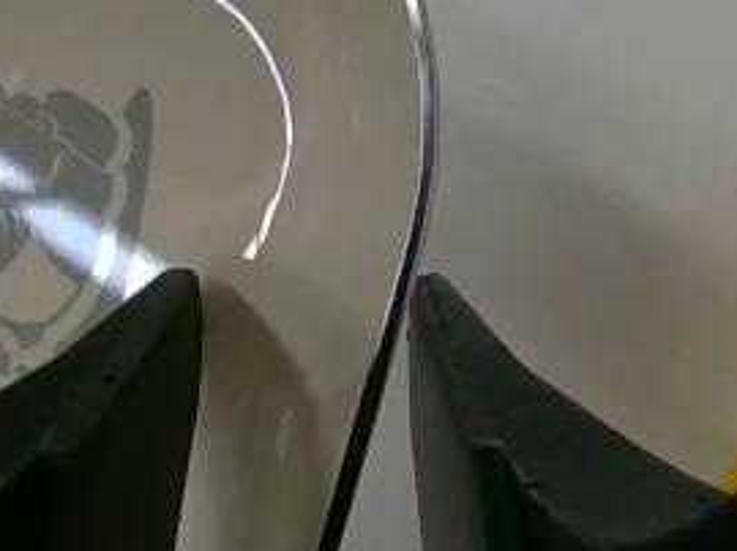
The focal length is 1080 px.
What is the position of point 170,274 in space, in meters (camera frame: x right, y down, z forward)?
(-0.026, 0.000, 0.141)

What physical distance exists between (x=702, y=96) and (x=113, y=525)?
0.26 meters

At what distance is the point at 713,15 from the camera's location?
31.3cm

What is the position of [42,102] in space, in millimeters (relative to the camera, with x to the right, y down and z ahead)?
(-49, -26, 157)

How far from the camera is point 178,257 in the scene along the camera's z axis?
0.15 metres

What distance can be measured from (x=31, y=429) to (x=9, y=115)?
81 millimetres

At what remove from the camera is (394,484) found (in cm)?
32.1

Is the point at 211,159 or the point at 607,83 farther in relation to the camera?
the point at 607,83

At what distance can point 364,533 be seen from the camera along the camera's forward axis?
0.32 m

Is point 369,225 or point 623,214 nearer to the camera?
point 369,225

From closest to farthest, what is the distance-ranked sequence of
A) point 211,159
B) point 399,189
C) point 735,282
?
point 399,189 < point 211,159 < point 735,282

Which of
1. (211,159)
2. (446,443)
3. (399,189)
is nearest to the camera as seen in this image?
(446,443)

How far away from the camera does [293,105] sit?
144 mm

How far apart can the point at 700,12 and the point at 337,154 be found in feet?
0.70

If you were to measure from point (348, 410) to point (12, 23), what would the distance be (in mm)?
78

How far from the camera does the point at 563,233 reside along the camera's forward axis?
12.48 inches

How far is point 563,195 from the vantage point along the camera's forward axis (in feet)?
1.04

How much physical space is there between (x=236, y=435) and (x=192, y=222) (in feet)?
0.10

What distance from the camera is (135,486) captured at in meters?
0.10

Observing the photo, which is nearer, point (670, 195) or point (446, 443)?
point (446, 443)

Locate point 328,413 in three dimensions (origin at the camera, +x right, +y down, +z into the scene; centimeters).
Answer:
(-0.5, 1.7, 13.5)

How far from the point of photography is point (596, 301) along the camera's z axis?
0.31 metres

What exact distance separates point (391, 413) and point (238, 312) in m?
0.18
